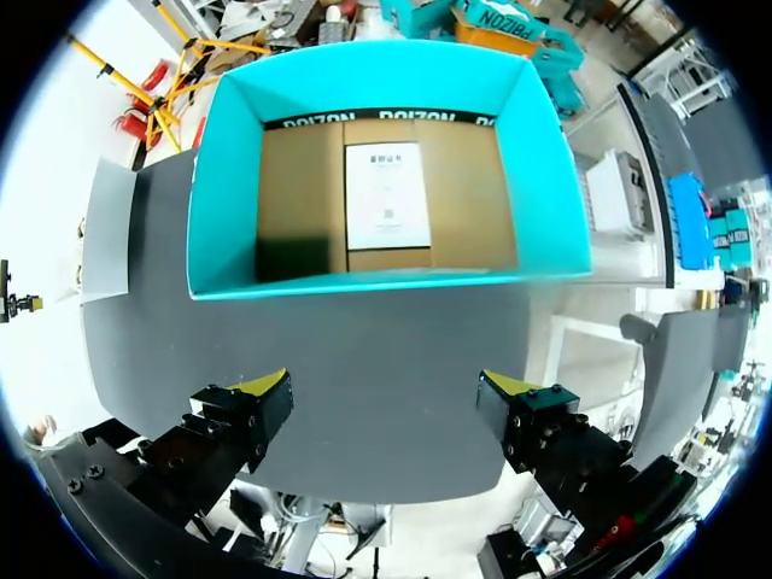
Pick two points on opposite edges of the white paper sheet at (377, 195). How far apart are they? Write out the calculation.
Physical size ≈ 11.4 cm
Opposite edges: (346, 197), (426, 194)
Size in the image = √((426 - 346)² + (197 - 194)²) = 80 px
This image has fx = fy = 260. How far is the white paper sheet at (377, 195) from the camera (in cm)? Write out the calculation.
Distance from the camera = focal length × physical size / size in the image = 260 × 11.4 / 80 = 37.0 cm
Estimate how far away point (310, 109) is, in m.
0.301
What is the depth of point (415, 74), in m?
0.244
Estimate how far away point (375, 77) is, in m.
0.251
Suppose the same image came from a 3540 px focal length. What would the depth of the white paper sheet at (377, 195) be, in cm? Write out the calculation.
Distance from the camera = focal length × physical size / size in the image = 3540 × 11.4 / 80 = 504.4 cm
